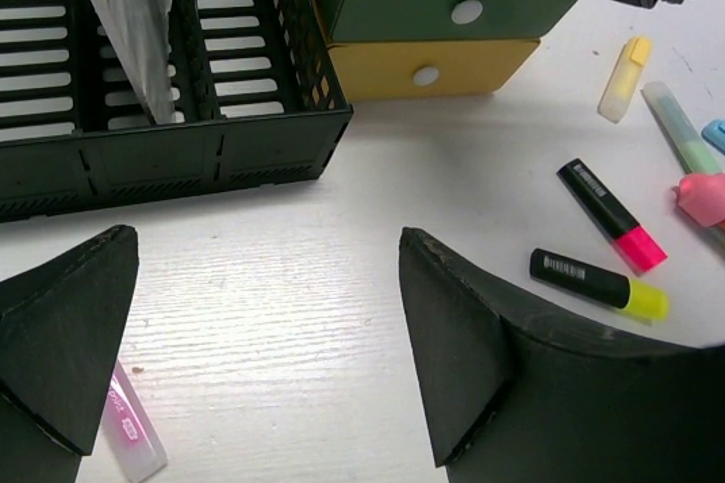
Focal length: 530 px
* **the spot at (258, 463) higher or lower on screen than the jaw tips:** lower
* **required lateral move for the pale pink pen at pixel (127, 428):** left
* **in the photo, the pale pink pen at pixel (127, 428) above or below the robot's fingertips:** below
